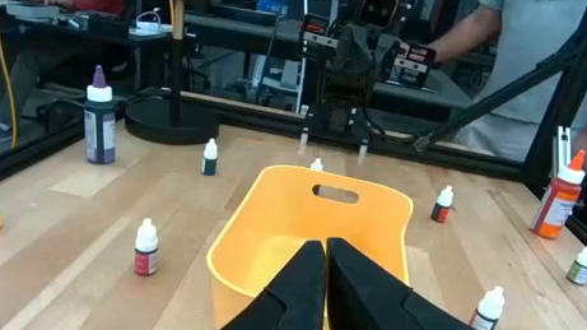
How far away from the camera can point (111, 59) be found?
2.369 meters

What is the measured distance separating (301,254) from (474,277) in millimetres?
398

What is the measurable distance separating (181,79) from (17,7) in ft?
5.344

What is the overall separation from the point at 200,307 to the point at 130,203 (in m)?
0.181

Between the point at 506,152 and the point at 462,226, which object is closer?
the point at 462,226

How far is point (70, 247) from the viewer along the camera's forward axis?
0.359 m

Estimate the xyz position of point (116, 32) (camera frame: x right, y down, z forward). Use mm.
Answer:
(-798, -595, 1870)

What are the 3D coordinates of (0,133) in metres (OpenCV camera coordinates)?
(-1.723, -0.187, 2.395)

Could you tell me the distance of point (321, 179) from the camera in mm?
408

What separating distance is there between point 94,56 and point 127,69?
0.622 feet

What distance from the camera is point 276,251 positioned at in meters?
0.404

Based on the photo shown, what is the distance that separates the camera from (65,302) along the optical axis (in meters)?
0.299

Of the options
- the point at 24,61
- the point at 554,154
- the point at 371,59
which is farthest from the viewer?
the point at 24,61

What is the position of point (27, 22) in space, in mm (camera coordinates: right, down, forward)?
(-1161, -621, 1801)

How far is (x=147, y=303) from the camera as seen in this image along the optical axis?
31.3 centimetres

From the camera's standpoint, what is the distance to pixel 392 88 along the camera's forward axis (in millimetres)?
1069

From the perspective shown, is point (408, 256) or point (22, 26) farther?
point (22, 26)

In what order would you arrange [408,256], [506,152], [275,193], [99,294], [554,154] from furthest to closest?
1. [506,152]
2. [554,154]
3. [408,256]
4. [275,193]
5. [99,294]

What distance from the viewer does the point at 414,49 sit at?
0.594 metres

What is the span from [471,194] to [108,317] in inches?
21.90

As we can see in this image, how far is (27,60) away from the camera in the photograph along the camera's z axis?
2128 millimetres

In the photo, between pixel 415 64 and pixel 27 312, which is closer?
pixel 27 312

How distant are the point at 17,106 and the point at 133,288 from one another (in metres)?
2.427
